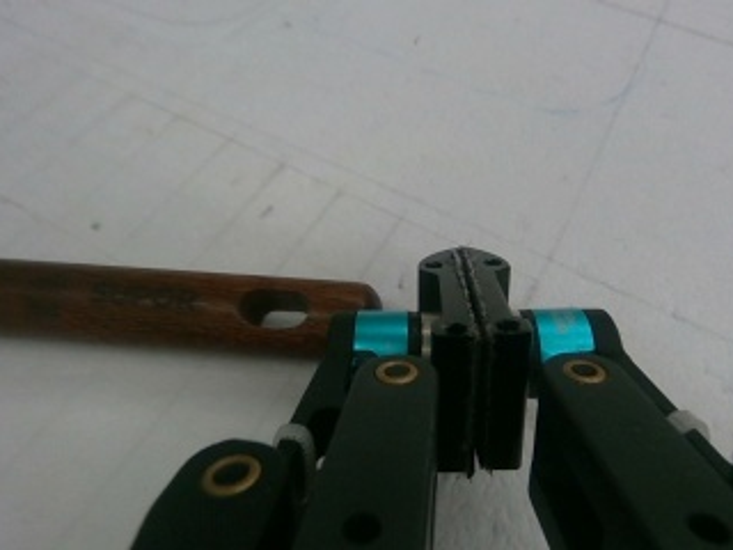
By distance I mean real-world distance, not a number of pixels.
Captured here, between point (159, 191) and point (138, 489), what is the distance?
78 millimetres

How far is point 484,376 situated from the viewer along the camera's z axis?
0.072m

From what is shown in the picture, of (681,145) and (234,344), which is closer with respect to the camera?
(234,344)

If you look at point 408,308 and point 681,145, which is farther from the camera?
point 681,145

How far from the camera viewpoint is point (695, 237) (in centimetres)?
13.0

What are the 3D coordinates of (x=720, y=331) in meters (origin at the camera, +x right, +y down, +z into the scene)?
(0.088, 0.014, 0.116)

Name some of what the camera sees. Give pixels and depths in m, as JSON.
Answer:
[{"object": "brown wooden handle", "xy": [131, 305], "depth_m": 0.114}]

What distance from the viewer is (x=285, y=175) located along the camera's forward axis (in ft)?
0.474

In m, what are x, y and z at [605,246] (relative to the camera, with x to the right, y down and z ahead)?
(0.065, -0.008, 0.129)

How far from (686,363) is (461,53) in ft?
0.401

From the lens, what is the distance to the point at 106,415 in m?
0.111

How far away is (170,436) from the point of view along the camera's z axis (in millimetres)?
109

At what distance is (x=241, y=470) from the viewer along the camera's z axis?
0.054 metres

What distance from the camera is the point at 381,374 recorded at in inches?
2.51

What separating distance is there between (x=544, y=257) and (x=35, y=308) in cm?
12.1

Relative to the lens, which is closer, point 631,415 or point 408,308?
point 631,415

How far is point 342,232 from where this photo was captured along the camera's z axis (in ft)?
0.439

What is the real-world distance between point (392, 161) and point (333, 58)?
0.051m
